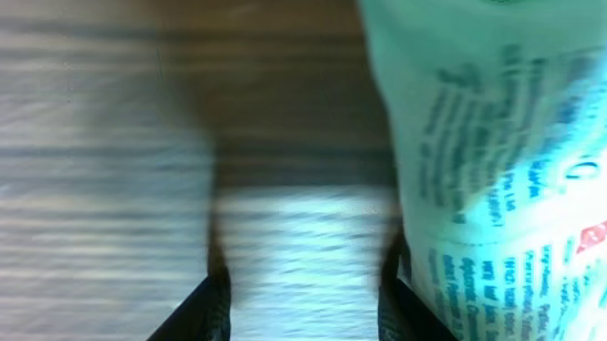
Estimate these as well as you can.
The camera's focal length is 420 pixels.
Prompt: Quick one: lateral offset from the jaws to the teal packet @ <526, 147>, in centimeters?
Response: right by 3.8

